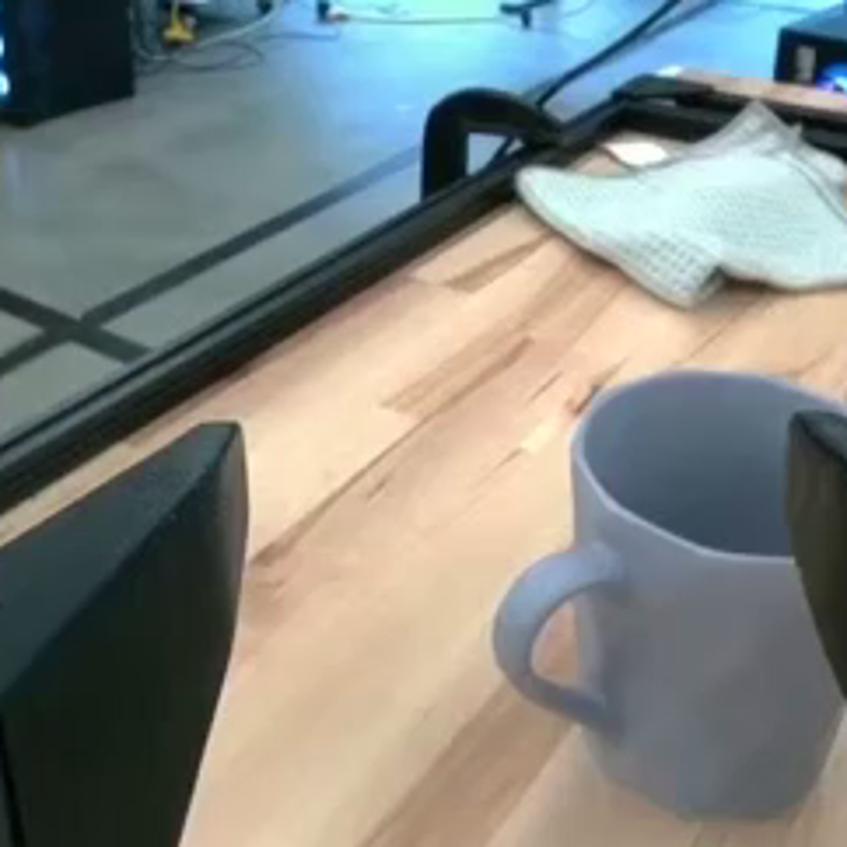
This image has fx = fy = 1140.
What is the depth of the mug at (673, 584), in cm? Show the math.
Actual size ≈ 12.1 cm
Endpoints: (660, 804), (686, 371)
Size in the image = √((686 − 660)² + (804 − 371)²) = 434 px
Depth = focal length × actual size ÷ size in the image = 1140 × 12.1 ÷ 434 = 31.8 cm
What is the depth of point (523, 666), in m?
0.284
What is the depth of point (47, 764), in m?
0.063
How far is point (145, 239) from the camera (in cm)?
263.0
